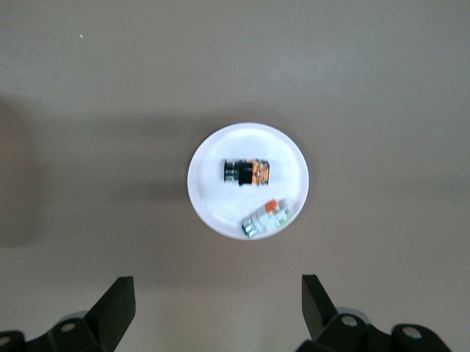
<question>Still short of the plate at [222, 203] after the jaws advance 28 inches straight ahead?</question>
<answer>No</answer>
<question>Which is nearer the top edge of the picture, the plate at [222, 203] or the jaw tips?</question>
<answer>The plate at [222, 203]</answer>
